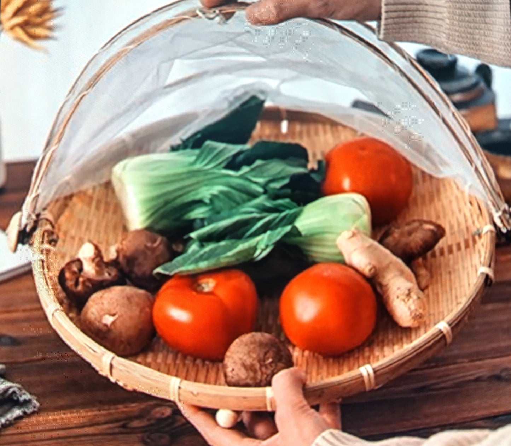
Looking at the picture, what's the actual width of the ginger root near (385, 277)? Tell me briefly.
Just about 2.6cm.
The bamboo tray length? Tell me briefly.
Estimated 31.6cm.
width of the shiitake mushroom near (119, 319)? Answer in a sentence.
My estimate is 5.1cm.
Planning a pinch grasp on the red tomato near (206, 312): how wide is it? Tell me briefly.
Roughly 7.2cm.
Need depth of the green leafy vegetable near (273, 231) from the camera. Tell me briefly.
Somewhere near 99.4cm.
Whats the length of the green leafy vegetable near (273, 231)
Tell me briefly.
16.3cm or so.
